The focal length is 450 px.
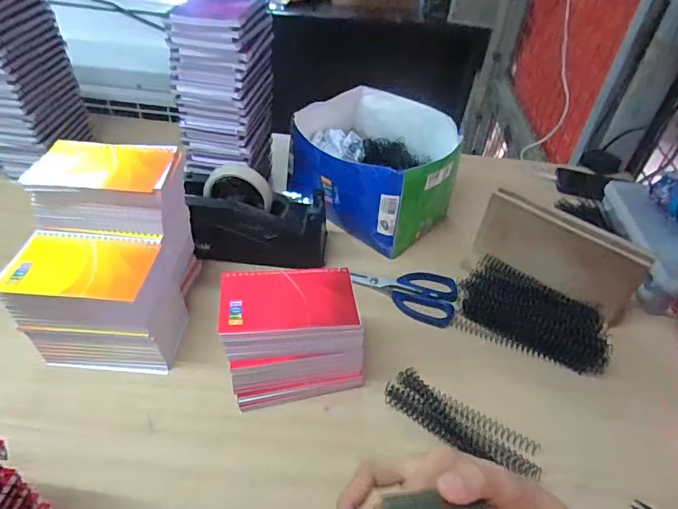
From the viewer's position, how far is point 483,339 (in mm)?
559

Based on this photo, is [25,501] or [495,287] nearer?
[25,501]

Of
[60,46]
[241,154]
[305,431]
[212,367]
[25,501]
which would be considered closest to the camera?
[25,501]

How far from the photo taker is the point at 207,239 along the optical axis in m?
0.606

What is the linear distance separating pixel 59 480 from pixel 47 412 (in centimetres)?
7.3

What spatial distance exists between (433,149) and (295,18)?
1.782 meters

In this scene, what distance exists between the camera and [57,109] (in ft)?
2.368

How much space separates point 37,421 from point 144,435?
0.094 metres

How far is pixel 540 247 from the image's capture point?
0.575 m

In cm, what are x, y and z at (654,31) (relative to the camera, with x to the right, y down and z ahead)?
(54.8, -38.7, 78.9)

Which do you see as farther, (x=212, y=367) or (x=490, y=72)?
(x=490, y=72)

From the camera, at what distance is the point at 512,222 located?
58.9 cm

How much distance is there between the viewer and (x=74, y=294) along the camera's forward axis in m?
0.417

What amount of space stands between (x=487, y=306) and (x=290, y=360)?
0.281 metres

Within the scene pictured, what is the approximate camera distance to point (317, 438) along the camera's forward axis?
0.460 m

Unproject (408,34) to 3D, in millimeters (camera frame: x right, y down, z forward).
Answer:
(338, -1070, 2214)

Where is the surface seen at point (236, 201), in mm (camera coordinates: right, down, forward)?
(-134, -69, 592)

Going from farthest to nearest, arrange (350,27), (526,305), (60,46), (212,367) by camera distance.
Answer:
(350,27) → (60,46) → (526,305) → (212,367)

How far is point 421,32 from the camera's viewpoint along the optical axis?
2194mm

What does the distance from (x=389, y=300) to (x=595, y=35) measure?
2.887 ft

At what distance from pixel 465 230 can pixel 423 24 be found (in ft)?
5.828

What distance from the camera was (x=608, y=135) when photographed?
2.951ft

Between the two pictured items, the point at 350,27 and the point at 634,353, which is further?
the point at 350,27
